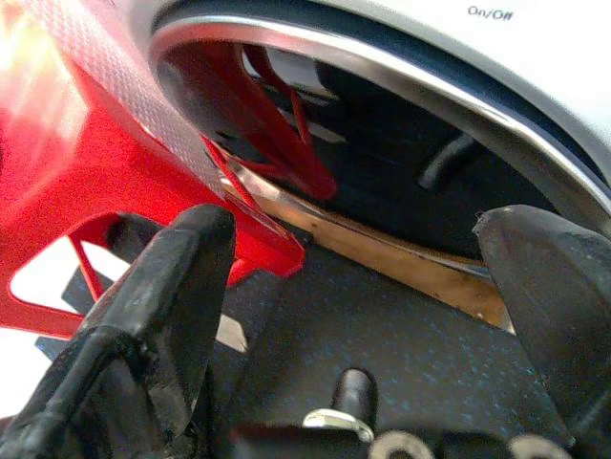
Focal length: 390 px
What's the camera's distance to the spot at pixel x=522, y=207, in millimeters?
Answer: The depth is 92 millimeters.
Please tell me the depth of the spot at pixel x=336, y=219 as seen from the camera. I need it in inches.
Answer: Around 26.0 inches.
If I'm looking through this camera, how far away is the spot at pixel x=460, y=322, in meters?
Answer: Estimated at 0.602 meters.
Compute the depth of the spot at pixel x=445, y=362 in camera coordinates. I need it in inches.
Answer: That's 23.2 inches.
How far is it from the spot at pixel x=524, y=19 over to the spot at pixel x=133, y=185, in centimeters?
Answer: The distance is about 28.9 centimeters.
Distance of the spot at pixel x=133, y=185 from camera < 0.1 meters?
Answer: No.
